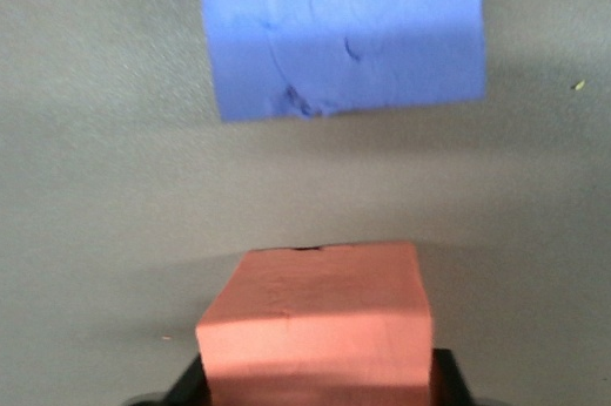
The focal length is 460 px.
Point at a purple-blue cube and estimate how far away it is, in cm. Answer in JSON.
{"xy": [346, 19], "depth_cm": 9.9}
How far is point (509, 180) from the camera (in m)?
0.169
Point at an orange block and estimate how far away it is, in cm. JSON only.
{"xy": [314, 324], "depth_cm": 11.8}
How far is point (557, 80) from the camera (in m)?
0.160
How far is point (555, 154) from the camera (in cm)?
16.7
